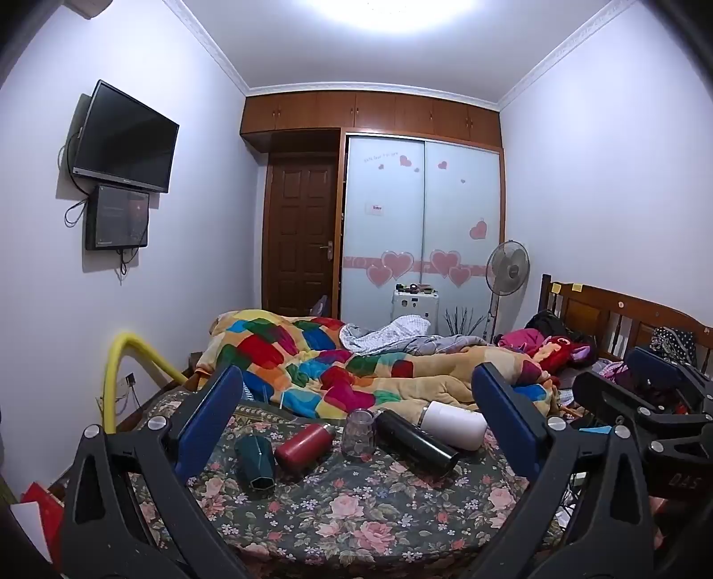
Quick one: depth of the white flask at [454, 422]? Tell me briefly.
=> Maybe 0.473 metres.
Quick one: depth of the floral cloth at [356, 511]? Tell me briefly.
=> Maybe 0.334 metres.
Quick one: depth of the fan at [508, 267]? Tell me briefly.
=> Maybe 1.828 metres.
Quick one: depth of the red flask at [303, 445]? Tell me briefly.
=> Maybe 0.434 metres.
Quick one: depth of the point at [305, 180]? Tell me briefly.
=> Maybe 2.895 metres.
